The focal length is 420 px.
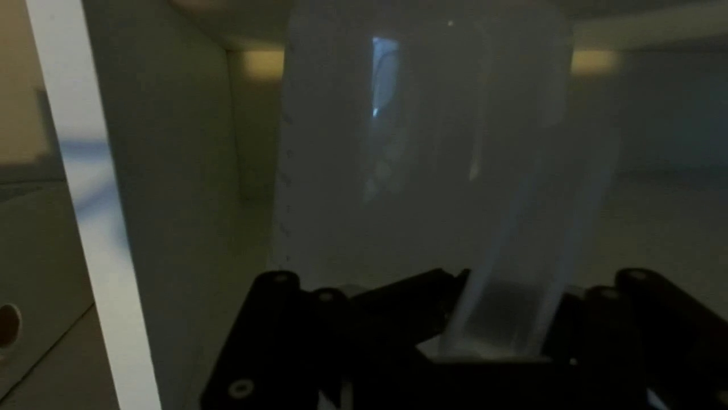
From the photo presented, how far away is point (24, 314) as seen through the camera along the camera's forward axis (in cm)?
34.5

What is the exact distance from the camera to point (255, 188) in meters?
0.499

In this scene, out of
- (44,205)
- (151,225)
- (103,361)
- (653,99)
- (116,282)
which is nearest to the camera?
(116,282)

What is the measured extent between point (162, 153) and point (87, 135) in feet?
0.199

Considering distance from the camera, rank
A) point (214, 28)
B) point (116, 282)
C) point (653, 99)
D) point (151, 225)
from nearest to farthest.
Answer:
point (116, 282), point (151, 225), point (214, 28), point (653, 99)

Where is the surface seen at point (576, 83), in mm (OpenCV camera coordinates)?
(262, -154, 521)

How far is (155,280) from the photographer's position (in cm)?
16.1

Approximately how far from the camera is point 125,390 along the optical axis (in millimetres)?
150

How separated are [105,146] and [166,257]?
66mm

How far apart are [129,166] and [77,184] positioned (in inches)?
0.70

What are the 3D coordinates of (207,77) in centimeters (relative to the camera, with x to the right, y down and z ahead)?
(-12.2, -10.0, 32.1)

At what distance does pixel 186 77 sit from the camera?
246 millimetres

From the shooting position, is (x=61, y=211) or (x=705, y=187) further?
(x=705, y=187)

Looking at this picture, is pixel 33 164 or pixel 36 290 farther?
pixel 33 164

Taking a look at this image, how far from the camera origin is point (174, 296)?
18.6cm

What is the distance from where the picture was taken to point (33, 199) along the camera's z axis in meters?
0.399

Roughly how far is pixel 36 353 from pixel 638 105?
714 millimetres

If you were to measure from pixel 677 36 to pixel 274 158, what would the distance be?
0.426 metres

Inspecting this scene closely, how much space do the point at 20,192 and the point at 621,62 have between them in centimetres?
70.8

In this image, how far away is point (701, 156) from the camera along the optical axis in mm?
595

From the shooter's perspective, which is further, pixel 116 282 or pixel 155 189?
pixel 155 189

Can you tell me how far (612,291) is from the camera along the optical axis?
0.120m

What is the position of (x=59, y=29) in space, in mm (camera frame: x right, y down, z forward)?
(-85, -49, 115)
